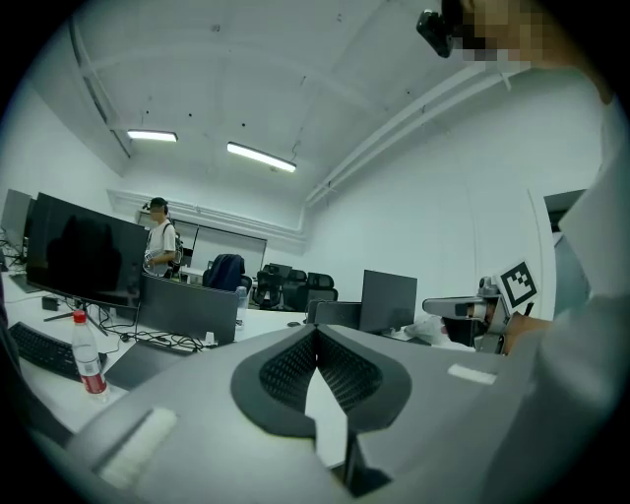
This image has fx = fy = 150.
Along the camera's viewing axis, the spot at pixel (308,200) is 3.36 m out.
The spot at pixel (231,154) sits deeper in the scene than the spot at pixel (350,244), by 0.35 m.
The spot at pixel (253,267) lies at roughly 3.54 m from the camera.
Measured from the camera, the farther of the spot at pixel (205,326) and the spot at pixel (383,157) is the spot at pixel (383,157).
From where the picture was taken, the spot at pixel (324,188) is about 2.88 m away.
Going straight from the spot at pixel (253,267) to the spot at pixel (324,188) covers 2.49 m.
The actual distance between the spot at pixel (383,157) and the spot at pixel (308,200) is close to 1.88 m.
